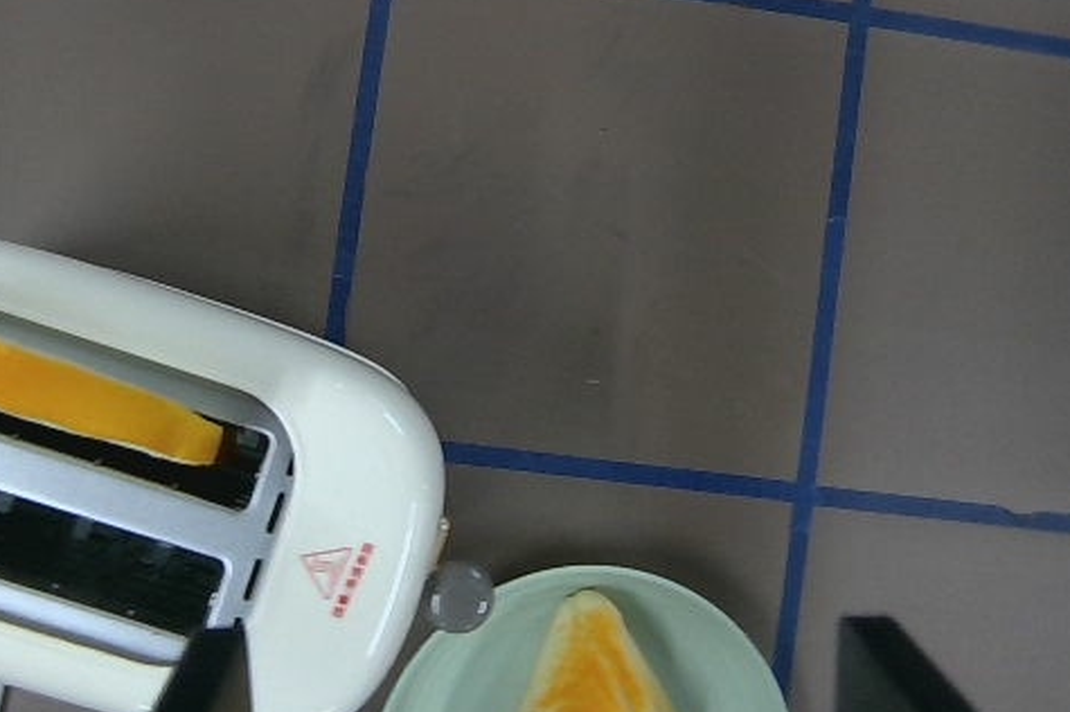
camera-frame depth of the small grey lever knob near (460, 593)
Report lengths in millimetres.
353
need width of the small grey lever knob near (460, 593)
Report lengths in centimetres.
2.3
